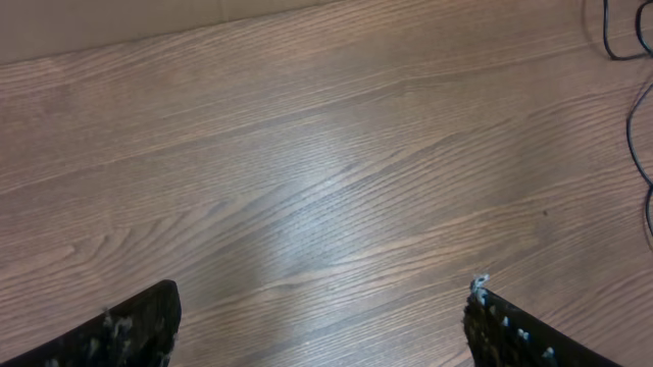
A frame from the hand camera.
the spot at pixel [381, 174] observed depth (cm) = 47.2
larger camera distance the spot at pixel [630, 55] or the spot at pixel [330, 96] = spot at pixel [630, 55]
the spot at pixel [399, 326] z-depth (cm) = 43.4
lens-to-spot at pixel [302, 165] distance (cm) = 45.9
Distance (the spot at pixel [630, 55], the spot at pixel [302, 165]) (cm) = 61.5
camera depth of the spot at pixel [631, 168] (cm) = 53.3
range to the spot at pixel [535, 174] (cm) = 50.6
